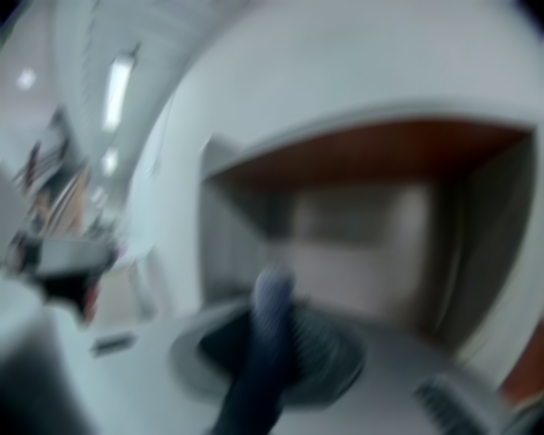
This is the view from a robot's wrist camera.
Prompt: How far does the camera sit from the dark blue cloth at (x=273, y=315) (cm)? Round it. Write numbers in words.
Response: Eight centimetres.

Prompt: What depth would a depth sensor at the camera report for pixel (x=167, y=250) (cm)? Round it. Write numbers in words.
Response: Sixty-three centimetres.

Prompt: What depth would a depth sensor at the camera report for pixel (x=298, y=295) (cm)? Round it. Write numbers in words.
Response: Twenty-three centimetres.

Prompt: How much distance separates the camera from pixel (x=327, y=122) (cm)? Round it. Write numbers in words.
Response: Eight centimetres.

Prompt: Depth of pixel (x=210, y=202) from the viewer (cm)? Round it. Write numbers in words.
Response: Eighteen centimetres.

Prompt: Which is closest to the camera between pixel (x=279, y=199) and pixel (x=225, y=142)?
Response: Pixel (x=225, y=142).

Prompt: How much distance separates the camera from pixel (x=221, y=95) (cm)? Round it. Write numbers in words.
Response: Forty-one centimetres.

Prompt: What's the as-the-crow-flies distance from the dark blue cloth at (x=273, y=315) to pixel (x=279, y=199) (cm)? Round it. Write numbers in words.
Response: Twenty centimetres.

